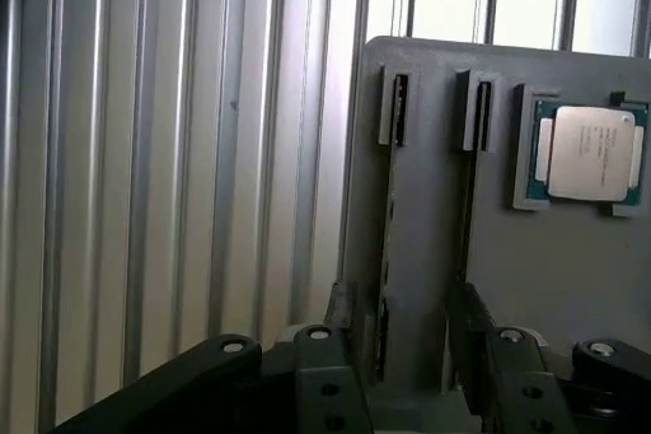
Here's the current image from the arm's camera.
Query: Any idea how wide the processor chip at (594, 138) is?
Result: 1.5 in
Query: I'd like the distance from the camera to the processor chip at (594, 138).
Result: 8.9 in
